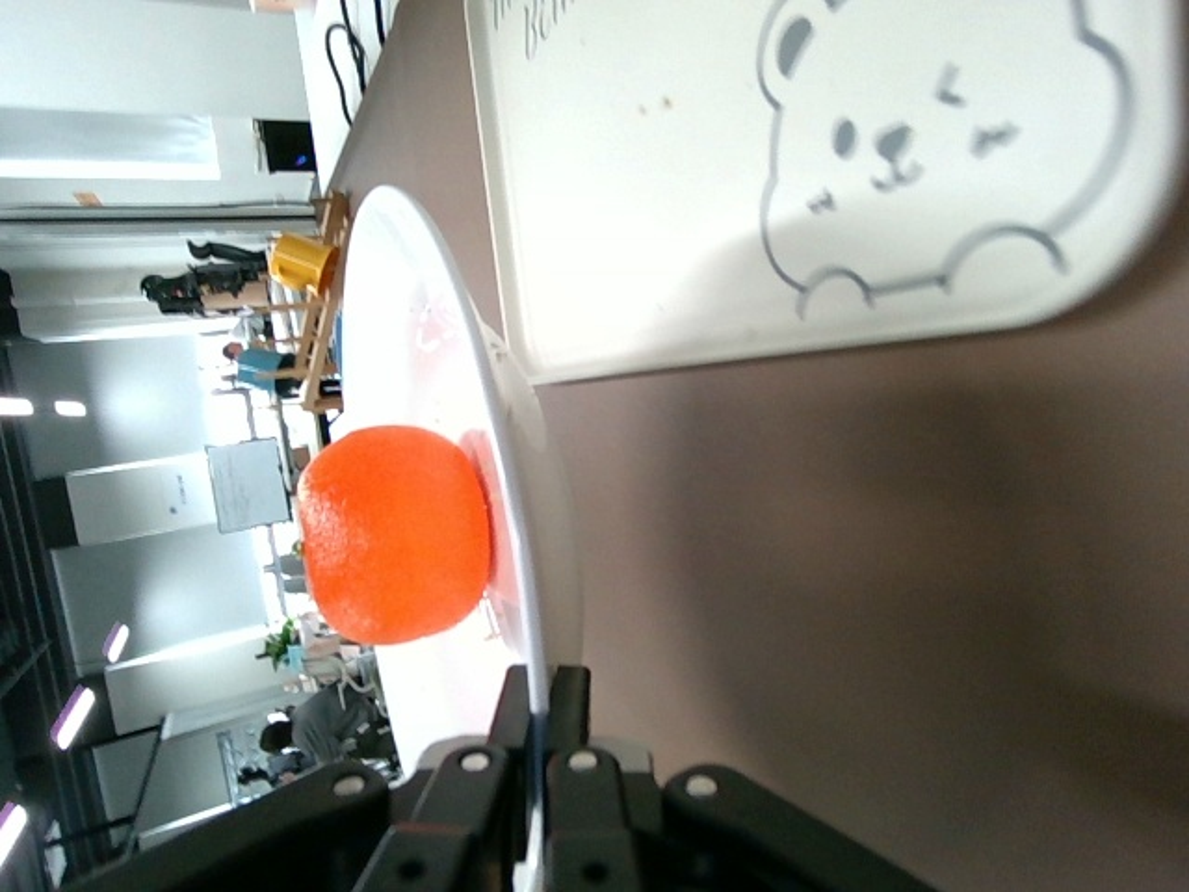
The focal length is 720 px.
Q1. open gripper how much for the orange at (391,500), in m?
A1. Roughly 0.054 meters.

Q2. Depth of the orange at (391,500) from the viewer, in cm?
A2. Roughly 21.0 centimeters.

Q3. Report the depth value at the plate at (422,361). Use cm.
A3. 24.6 centimeters.

